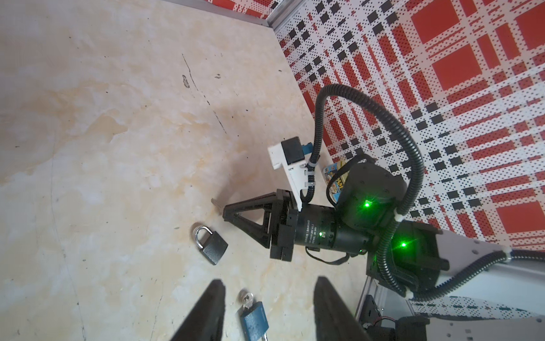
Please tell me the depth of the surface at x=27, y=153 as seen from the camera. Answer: about 204mm
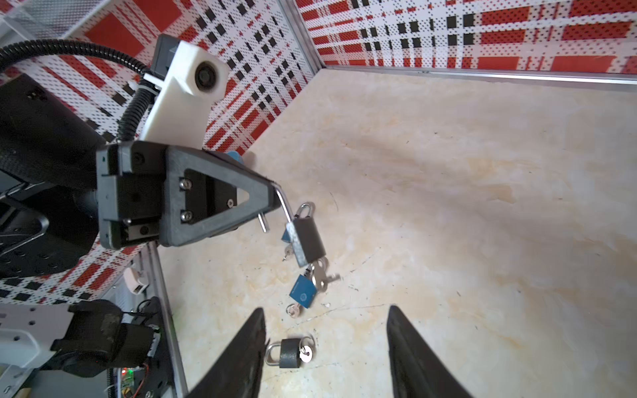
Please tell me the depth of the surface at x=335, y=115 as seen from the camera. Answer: about 561mm
